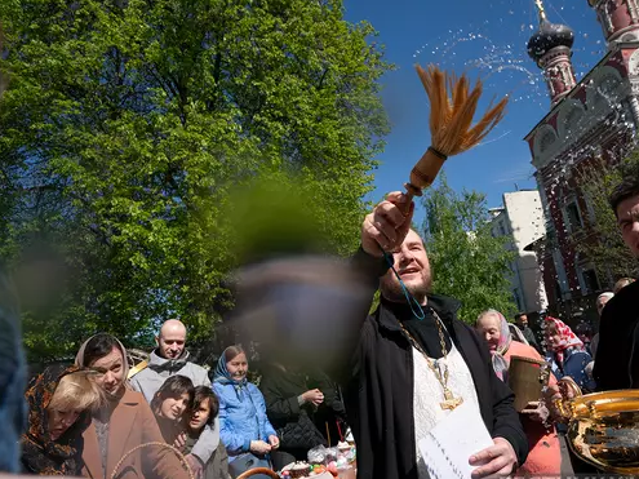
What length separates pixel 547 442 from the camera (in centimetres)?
359

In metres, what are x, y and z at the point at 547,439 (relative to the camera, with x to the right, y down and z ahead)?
(1.67, 1.46, 3.59)

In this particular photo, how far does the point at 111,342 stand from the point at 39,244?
7.82 m

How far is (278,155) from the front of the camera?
1179 centimetres

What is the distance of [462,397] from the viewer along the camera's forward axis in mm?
2007

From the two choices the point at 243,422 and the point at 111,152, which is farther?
the point at 111,152

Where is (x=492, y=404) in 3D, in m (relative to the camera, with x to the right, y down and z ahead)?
(0.77, 0.73, 2.19)

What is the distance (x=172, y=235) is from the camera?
1037 centimetres

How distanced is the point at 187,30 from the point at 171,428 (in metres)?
10.2

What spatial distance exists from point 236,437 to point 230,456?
189 mm

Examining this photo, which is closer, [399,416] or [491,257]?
[399,416]

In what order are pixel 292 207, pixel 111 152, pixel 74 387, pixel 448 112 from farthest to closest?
pixel 111 152 → pixel 292 207 → pixel 74 387 → pixel 448 112

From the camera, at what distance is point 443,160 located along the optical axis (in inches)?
61.8

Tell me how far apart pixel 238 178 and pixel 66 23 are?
566cm

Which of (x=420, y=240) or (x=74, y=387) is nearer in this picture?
(x=420, y=240)

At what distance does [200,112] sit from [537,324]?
72.3 ft

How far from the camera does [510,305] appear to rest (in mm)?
27924

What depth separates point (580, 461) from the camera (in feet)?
7.57

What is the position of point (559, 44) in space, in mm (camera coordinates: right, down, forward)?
(17323, -14054, 35394)

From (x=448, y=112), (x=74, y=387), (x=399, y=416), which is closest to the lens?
(x=448, y=112)

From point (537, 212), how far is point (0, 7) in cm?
4551

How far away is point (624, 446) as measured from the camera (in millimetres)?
1750

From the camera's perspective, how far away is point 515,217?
48533 mm
